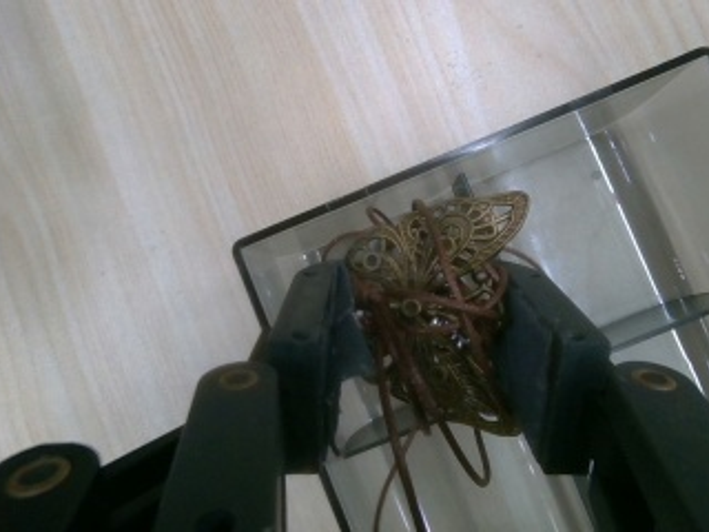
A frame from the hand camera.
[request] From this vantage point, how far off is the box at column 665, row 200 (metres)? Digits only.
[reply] 0.149
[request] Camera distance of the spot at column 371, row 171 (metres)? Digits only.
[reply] 0.159
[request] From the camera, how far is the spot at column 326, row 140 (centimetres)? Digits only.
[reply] 16.1
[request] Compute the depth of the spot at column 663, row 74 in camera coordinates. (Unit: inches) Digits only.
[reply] 4.4
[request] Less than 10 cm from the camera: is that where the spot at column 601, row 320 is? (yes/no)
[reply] No.
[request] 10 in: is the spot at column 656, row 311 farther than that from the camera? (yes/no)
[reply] No.
